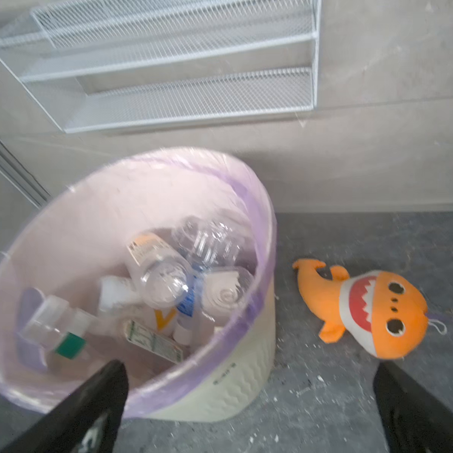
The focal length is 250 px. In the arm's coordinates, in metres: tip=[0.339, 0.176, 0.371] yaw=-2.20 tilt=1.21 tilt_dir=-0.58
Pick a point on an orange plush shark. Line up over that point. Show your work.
Orange plush shark: at (376, 310)
Going straight down, the gripper lands at: (286, 445)
Offset right in the picture ≈ 0.147 m
Offset up in the picture ≈ 0.132 m
Picture right, in the arm's axes = (cos(yaw), sin(yaw)) = (cos(-2.20), sin(-2.20)) = (-0.589, -0.808)
Picture up, in the arm's axes = (-sin(yaw), cos(yaw)) = (0.808, -0.589)
Move = offset right * picture right + offset up * picture up = 0.147 * (-0.589, -0.808) + 0.132 * (0.808, -0.589) = (0.020, -0.197) m
Goal = tip + move = (0.339, 0.176) + (0.020, -0.197) = (0.359, -0.021) m
Distance to move = sqrt(0.020^2 + (-0.197)^2) = 0.198 m
Lined up already (within 0.02 m)? 0.198 >= 0.02, so no
